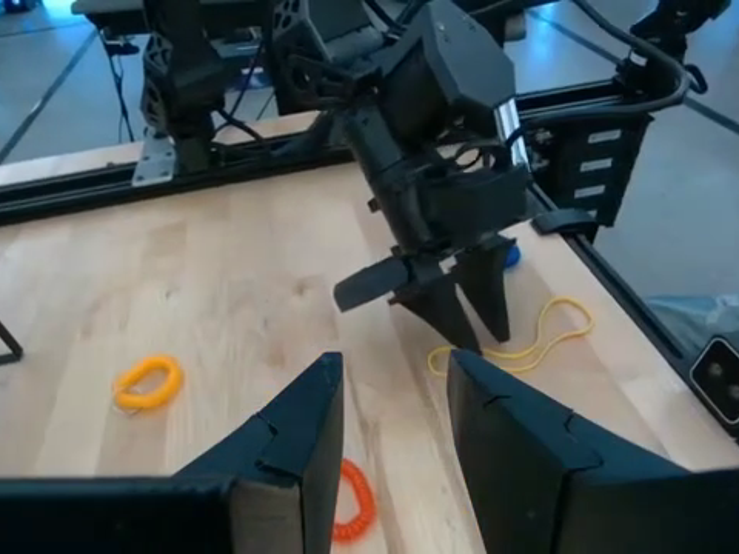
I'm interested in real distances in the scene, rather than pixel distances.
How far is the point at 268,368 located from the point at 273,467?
349 mm

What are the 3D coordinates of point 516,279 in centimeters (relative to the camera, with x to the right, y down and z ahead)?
(13.2, 0.2, 45.7)

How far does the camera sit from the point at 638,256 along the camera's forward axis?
174.2cm

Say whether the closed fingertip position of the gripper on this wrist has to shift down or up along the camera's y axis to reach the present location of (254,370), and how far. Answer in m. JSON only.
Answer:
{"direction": "down", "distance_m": 0.055}

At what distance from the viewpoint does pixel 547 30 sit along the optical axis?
3659 mm

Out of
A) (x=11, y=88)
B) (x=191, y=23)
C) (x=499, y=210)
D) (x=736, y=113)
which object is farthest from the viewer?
(x=11, y=88)

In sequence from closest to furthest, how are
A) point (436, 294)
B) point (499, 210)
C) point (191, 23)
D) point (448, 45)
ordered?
point (448, 45) → point (499, 210) → point (436, 294) → point (191, 23)

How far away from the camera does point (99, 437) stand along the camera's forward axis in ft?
1.18

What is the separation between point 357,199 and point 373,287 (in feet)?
0.86

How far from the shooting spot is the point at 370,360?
1.306 ft

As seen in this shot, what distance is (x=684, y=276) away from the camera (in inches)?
65.22

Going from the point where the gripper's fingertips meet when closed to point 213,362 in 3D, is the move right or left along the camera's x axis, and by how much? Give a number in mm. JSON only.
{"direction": "left", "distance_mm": 135}

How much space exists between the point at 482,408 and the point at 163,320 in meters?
0.42

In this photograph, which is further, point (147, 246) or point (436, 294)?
point (147, 246)

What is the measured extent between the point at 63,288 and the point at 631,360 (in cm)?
52.5

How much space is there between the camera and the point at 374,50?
1.165ft

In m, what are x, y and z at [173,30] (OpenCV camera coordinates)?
(-0.201, -0.252, 0.498)

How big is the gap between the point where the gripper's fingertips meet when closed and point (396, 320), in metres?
0.32

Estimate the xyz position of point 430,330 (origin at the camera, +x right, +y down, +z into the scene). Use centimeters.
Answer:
(5.0, 4.4, 41.8)

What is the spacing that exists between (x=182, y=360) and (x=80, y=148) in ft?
9.44

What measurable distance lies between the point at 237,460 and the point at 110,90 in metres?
4.05

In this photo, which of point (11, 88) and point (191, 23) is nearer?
point (191, 23)

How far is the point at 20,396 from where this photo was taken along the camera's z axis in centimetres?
39.2

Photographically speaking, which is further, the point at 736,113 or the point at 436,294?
the point at 736,113

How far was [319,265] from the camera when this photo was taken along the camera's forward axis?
49.2 cm

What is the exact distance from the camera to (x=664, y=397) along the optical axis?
356mm

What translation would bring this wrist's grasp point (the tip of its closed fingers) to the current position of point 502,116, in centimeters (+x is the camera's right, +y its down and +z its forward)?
(7.7, -11.9, 20.2)
